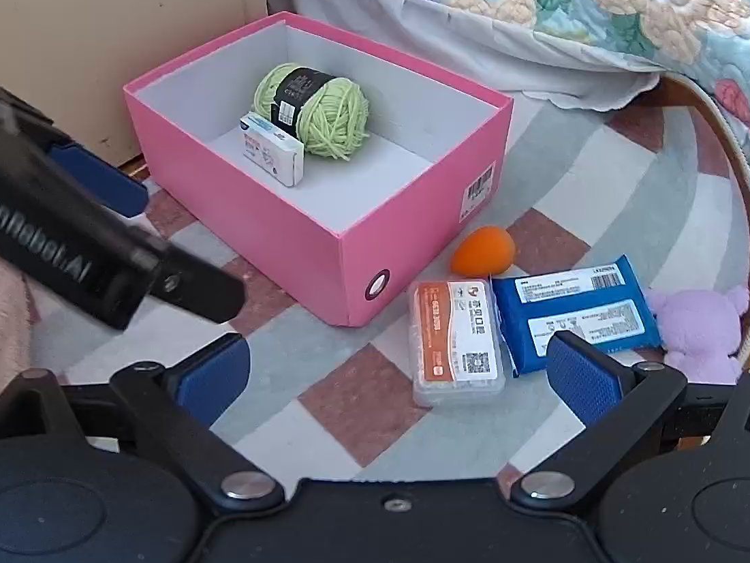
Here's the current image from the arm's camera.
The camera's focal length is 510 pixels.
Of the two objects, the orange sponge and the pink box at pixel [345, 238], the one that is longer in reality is the pink box.
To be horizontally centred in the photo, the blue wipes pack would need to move left.
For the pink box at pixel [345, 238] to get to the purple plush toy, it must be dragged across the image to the right.
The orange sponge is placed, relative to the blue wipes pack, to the left in this shot.
